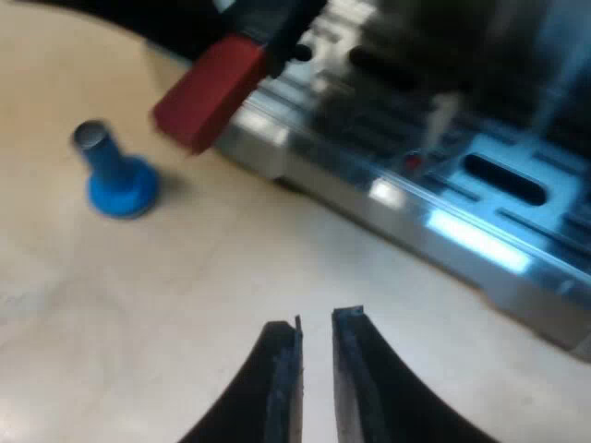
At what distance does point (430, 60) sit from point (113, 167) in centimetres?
22.8

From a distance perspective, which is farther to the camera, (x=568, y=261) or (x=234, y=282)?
(x=234, y=282)

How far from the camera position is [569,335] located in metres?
0.334

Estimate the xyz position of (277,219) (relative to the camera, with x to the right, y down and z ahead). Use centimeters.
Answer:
(-1.9, -0.9, 40.6)

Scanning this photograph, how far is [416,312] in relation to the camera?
370 millimetres

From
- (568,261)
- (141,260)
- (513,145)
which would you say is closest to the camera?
(568,261)

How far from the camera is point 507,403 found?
0.342 m

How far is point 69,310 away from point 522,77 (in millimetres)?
342

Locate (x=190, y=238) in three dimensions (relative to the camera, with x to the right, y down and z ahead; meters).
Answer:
(-0.081, 0.005, 0.403)

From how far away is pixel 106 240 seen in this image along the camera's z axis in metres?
0.406

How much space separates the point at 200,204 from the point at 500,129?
0.698ft

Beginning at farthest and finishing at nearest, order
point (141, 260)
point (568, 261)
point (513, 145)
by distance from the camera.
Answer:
point (141, 260), point (513, 145), point (568, 261)

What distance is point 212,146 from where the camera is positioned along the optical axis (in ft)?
1.398

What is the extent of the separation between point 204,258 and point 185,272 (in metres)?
0.016

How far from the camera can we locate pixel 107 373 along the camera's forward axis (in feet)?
1.190

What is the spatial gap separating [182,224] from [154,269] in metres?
0.038

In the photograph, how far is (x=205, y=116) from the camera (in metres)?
0.207

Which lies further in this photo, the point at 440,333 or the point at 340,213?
the point at 340,213

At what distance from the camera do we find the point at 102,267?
397mm

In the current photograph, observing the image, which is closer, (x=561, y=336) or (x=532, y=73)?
(x=561, y=336)

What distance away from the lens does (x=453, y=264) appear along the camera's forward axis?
35.6cm

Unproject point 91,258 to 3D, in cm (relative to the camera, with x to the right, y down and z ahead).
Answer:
(-14.9, 1.9, 40.0)

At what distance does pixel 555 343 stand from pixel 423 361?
0.083 metres
